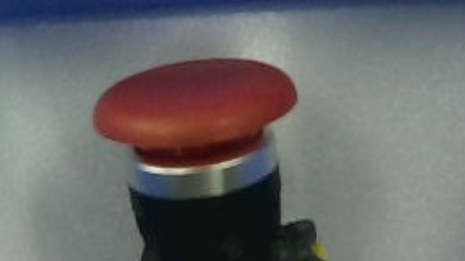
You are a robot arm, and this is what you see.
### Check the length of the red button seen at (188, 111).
close to 3.6 cm

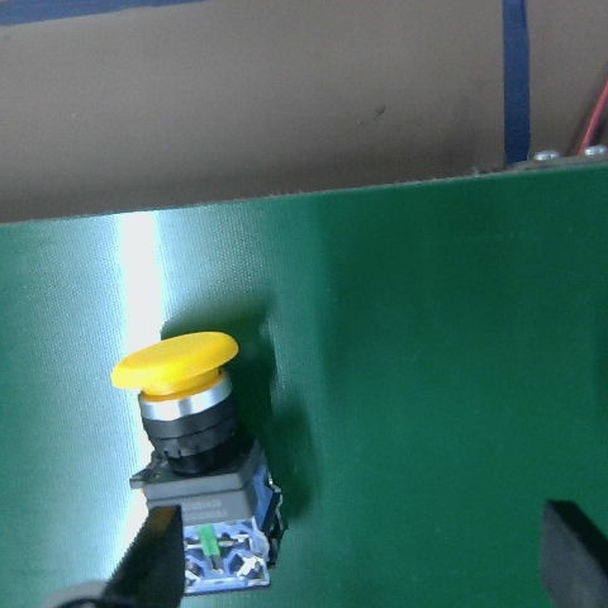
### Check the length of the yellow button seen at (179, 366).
close to 3.8 cm

